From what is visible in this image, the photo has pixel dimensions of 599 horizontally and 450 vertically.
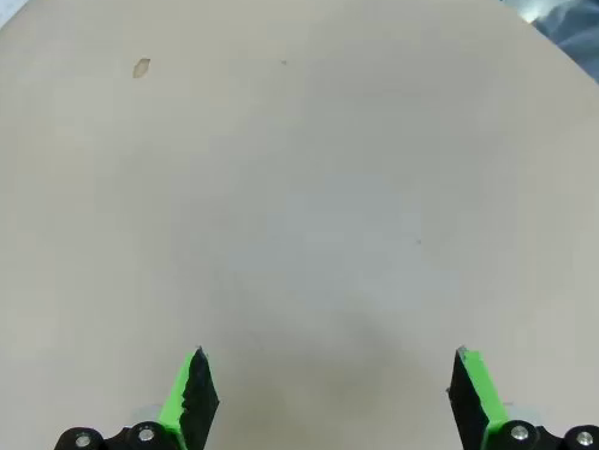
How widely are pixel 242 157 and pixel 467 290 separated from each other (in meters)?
0.162

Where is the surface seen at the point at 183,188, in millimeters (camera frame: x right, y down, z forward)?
(-70, -22, 256)

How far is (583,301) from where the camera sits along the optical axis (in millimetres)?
263

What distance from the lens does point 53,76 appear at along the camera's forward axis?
0.263m

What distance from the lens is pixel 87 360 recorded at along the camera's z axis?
0.763 ft

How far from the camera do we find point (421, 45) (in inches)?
11.35

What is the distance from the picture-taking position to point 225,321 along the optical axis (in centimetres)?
24.4

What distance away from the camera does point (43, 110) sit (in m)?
0.258

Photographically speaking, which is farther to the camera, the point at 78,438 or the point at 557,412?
the point at 557,412

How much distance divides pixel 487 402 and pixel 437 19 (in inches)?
11.25

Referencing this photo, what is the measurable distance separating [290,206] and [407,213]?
0.235ft

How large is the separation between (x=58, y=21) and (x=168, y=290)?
0.221 meters

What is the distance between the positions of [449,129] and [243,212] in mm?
146

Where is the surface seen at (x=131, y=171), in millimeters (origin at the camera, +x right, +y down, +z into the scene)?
(-103, -33, 255)

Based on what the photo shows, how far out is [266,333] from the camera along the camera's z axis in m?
0.244

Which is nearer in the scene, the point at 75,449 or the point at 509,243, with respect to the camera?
the point at 75,449

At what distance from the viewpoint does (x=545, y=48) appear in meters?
0.301

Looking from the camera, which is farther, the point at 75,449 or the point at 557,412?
the point at 557,412

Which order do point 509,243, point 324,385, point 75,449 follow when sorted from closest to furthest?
point 75,449, point 324,385, point 509,243

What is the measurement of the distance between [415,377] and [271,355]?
0.286 ft

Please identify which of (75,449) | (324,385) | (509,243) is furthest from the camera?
(509,243)

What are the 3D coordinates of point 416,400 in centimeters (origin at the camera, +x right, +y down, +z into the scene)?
(7.0, 10.6, 24.3)

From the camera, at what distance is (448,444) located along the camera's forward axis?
239 millimetres
